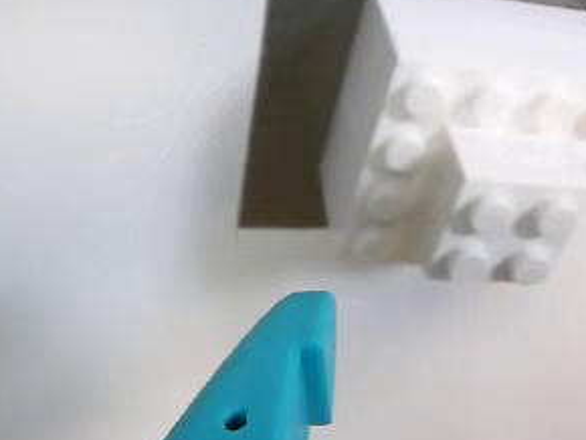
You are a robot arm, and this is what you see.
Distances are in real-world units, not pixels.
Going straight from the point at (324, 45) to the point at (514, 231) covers 0.034 m.
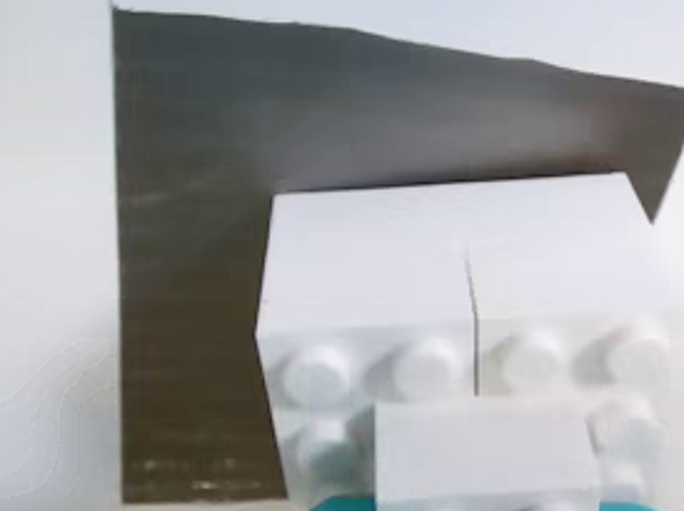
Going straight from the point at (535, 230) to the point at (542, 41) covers 0.015 m.
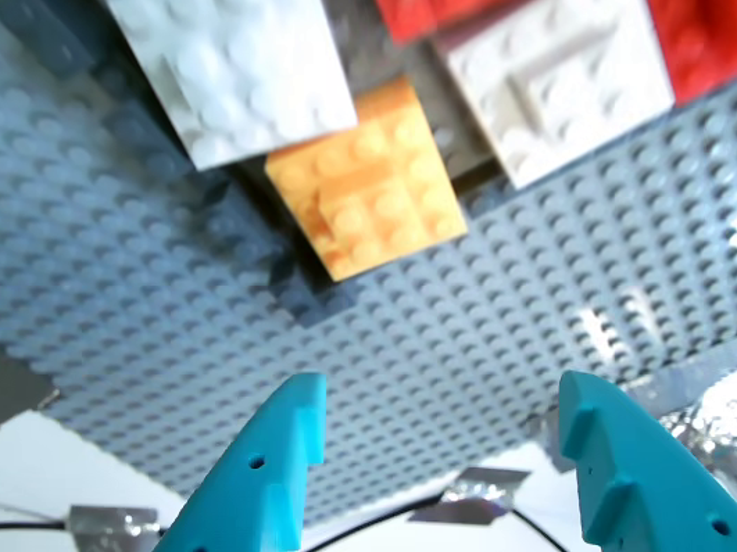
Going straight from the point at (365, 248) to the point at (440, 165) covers 0.021 m.
